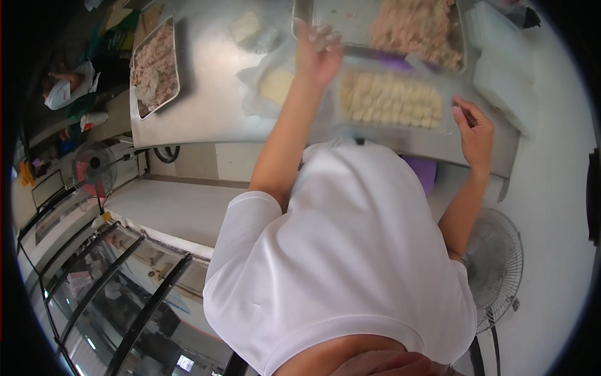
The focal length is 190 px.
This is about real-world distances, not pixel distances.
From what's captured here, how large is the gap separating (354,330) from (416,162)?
1.07 meters

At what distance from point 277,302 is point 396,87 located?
0.54 m

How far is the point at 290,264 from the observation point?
0.19 metres

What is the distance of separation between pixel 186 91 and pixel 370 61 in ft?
2.06

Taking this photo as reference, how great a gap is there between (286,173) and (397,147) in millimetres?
368

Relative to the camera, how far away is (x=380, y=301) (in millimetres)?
154

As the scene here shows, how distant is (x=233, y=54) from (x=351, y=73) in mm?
375

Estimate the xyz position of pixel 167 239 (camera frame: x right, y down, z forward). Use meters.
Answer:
(-0.845, 0.253, 0.908)

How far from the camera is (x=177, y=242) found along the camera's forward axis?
2.900 ft

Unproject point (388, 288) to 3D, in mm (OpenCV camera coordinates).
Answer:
(80, 91, 165)

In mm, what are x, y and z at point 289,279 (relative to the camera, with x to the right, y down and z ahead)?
(-18, 81, 176)

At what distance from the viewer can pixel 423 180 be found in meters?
1.02

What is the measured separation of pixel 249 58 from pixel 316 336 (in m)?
0.66

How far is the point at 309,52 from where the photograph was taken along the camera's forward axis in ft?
0.80

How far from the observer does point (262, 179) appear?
14.50 inches

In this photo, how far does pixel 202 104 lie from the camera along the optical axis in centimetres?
55.3

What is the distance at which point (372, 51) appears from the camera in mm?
396

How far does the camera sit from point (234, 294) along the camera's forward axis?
0.18 metres
